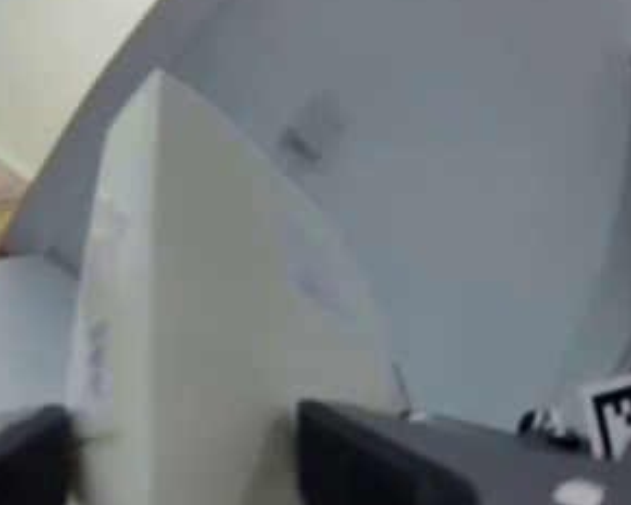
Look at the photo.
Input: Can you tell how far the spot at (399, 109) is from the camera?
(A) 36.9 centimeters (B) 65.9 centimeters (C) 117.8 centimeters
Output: B
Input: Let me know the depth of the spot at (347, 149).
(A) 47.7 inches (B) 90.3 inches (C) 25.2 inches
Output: C
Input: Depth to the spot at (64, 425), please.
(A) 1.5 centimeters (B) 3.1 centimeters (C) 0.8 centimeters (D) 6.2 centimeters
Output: D
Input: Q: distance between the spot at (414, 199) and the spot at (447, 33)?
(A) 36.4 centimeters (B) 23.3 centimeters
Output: A
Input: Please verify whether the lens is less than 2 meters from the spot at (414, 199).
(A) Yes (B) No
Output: A
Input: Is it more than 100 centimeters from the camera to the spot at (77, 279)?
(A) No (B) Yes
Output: A
